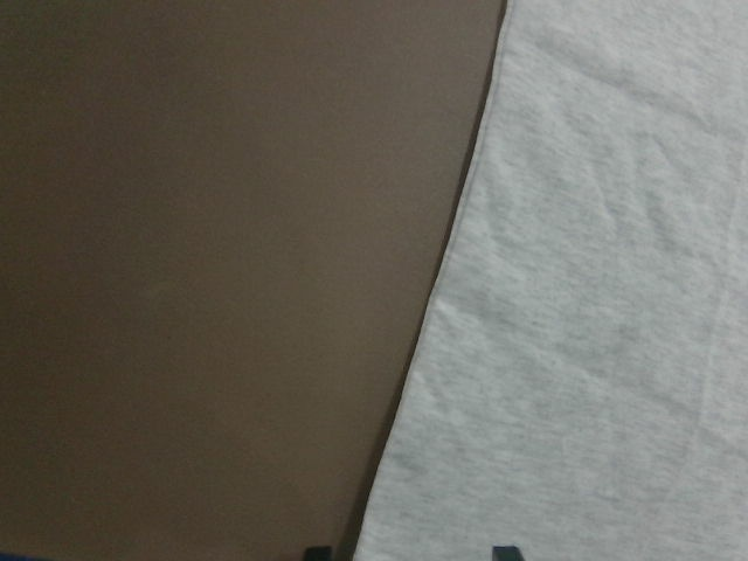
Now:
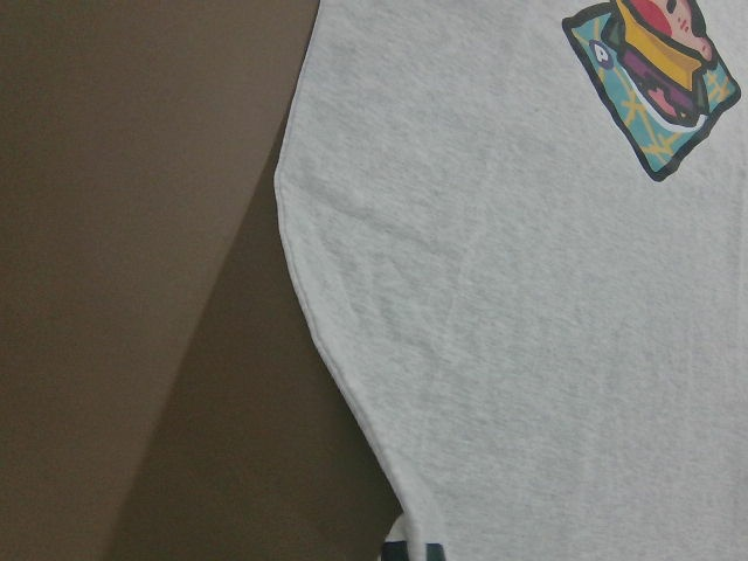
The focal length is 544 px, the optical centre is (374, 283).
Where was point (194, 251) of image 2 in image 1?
[414, 132]
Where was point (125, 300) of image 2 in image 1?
[337, 198]
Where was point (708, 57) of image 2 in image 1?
out of view
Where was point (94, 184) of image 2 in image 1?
[287, 42]
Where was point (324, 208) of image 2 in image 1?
[569, 72]
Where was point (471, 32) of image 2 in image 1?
out of view
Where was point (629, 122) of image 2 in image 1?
out of view
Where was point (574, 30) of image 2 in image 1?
out of view
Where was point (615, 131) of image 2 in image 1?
out of view
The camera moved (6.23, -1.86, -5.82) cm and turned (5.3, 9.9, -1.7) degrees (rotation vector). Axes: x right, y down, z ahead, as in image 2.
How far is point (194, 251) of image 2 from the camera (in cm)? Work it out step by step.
Same point in image 1: (414, 132)
Lens distortion: small
Without the rotation = (414, 132) rotated by (-5.3, -9.9, 1.7) degrees = (323, 185)
Disparity in x = 323 - 194 = 129 px
Pixels from centre = 323 - 374 = -51 px
Depth = (focal length * move right - pixels from centre * move ahead) / disparity = (544 * 6.23 - (-51) * (-5.82)) / 129 = (3389.12 - 296.82) / 129 = 3092.3 / 129 = 24.0 cm
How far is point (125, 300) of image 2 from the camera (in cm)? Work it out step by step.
Same point in image 1: (337, 198)
Lens distortion: small
Without the rotation = (337, 198) rotated by (-5.3, -9.9, 1.7) degrees = (243, 245)
Disparity in x = 243 - 125 = 118 px
Pixels from centre = 243 - 374 = -131 px
Depth = (focal length * move right - pixels from centre * move ahead) / disparity = (544 * 6.23 - (-131) * (-5.82)) / 118 = (3389.12 - 762.42) / 118 = 2626.7 / 118 = 22.3 cm
